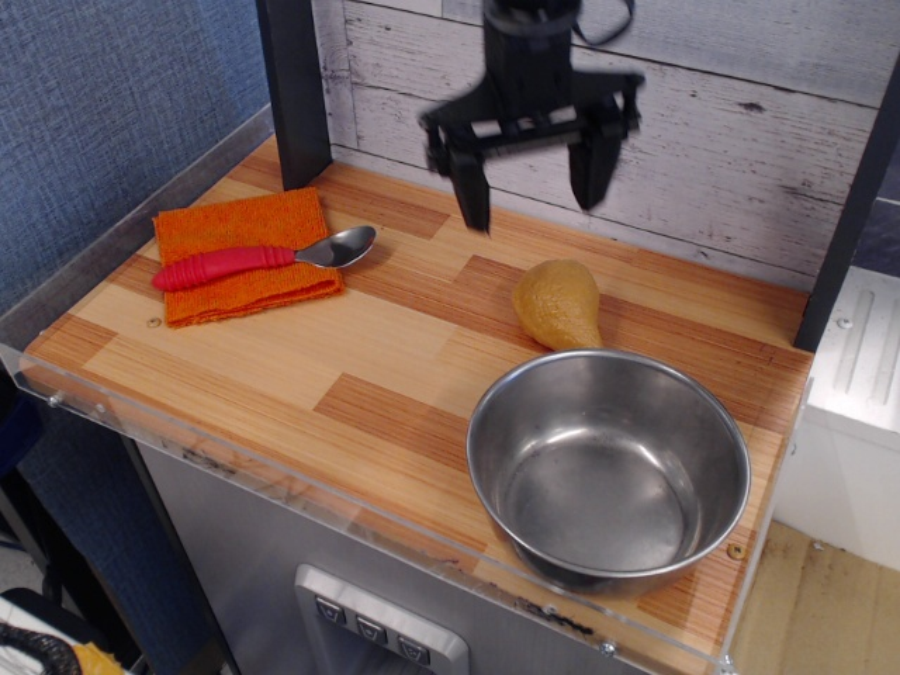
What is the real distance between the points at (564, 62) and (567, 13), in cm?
2.3
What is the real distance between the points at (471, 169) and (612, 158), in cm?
6.9
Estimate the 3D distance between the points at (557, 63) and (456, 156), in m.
0.059
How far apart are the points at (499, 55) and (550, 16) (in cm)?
3.4
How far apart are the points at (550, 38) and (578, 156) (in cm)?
9.1
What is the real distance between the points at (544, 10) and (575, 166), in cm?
10.8
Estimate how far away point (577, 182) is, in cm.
43.6
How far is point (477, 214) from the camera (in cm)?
41.2
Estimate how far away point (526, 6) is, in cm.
34.0
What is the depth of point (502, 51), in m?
0.359
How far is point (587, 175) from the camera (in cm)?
41.7
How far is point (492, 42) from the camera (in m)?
0.374
